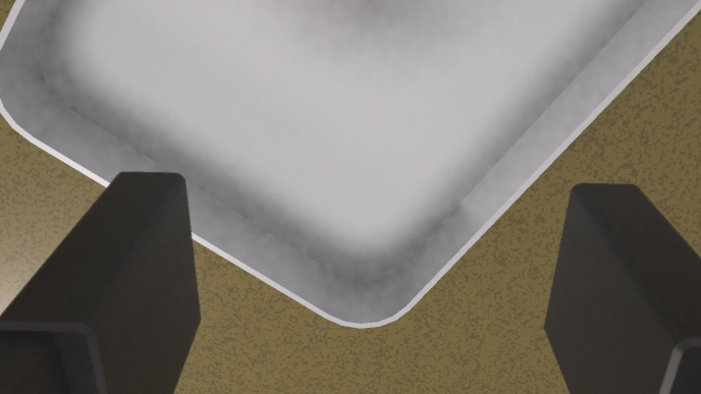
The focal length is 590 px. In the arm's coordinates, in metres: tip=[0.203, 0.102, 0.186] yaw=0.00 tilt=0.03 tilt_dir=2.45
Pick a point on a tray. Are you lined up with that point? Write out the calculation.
Tray: pixel (347, 66)
Where the gripper would land: (377, 43)
Error right in the image: about -0.009 m
Error up in the image: about -0.009 m
Image right, in the arm's axes = (cos(yaw), sin(yaw)) = (cos(0.00), sin(0.00)) = (1.000, 0.000)
Image up, in the arm's axes = (-sin(yaw), cos(yaw)) = (0.000, 1.000)
Move = error right * image right + error up * image up = -0.009 * (1.000, 0.000) + (-0.009) * (0.000, 1.000) = (-0.009, -0.009) m
Target = tip + move = (0.203, 0.102) + (-0.009, -0.009) = (0.194, 0.093) m
Length of the move = sqrt((-0.009)^2 + (-0.009)^2) = 0.013 m
Lined up (within 0.02 m)? 0.013 < 0.02, so yes
